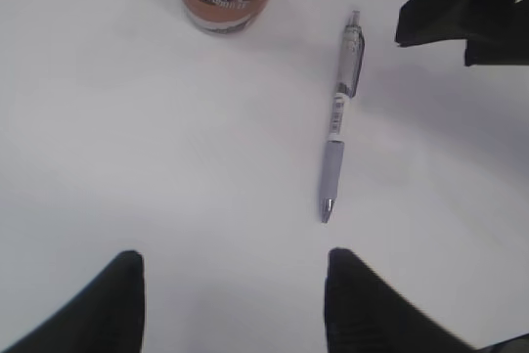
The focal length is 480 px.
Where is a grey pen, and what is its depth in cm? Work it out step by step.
Pixel: (351, 52)
Opposite edges: (325, 222), (358, 11)
Span in pixels = sqrt((358 - 325)^2 + (222 - 11)^2) = 214 px
Physical span ≈ 14.4 cm
Distance from the camera = focal length * physical span / span in pixels = 480 * 14.4 / 214 = 32.3 cm
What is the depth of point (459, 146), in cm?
33.2
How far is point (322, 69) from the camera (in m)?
0.319
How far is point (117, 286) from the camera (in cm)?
9.7
